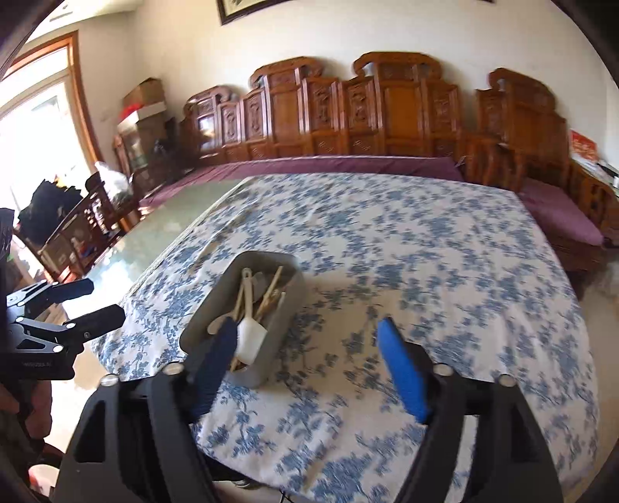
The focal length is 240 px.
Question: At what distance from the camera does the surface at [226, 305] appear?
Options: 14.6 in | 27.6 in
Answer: 14.6 in

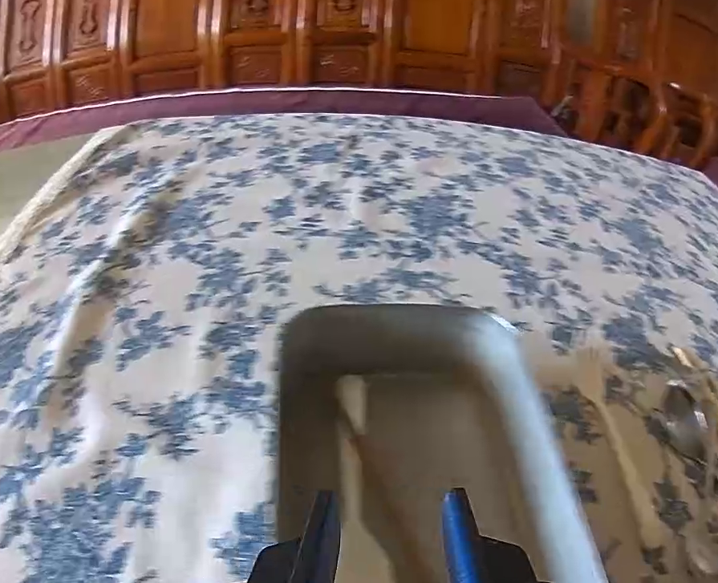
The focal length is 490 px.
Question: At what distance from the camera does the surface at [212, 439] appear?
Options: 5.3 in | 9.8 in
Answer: 9.8 in

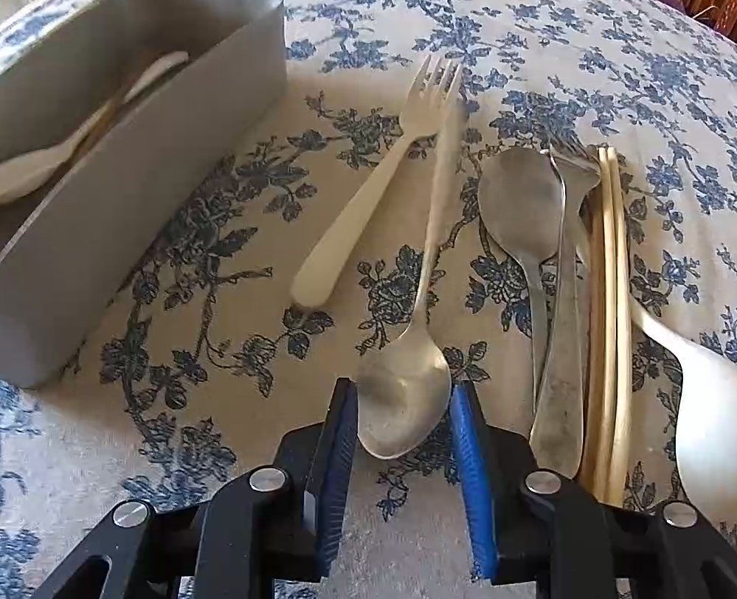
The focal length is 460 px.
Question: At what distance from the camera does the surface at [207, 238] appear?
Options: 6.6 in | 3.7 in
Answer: 6.6 in

